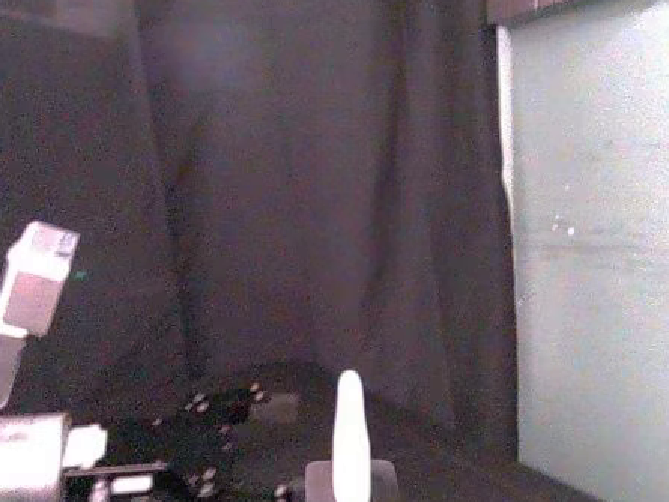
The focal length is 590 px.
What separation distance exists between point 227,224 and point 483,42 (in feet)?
1.478

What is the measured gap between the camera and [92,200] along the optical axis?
74.6cm

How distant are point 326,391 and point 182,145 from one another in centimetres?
37.9

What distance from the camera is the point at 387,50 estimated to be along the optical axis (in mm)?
857

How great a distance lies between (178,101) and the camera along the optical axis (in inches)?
30.42

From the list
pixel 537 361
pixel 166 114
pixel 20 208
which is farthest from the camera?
pixel 537 361

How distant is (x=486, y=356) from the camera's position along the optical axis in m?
0.903

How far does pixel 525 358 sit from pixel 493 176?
0.931 ft

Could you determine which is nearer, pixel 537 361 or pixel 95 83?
pixel 95 83

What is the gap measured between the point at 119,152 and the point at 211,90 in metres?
0.147

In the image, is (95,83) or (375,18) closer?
(95,83)

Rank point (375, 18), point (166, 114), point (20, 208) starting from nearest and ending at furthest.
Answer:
1. point (20, 208)
2. point (166, 114)
3. point (375, 18)

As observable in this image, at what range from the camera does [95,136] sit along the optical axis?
2.413 ft

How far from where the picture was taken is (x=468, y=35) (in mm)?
861

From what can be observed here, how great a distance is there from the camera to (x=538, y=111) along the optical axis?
2.786 feet

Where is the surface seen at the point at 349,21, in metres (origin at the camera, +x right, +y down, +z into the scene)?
(0.021, -0.322, 0.835)

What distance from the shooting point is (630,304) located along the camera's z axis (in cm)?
77.0

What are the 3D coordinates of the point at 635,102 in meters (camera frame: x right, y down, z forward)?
(0.366, -0.180, 0.735)

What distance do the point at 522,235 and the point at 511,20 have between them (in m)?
0.307

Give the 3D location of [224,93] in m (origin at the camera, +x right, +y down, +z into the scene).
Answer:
(-0.148, -0.212, 0.795)

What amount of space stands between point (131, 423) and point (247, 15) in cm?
58.9

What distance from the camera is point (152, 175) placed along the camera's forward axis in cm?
77.4
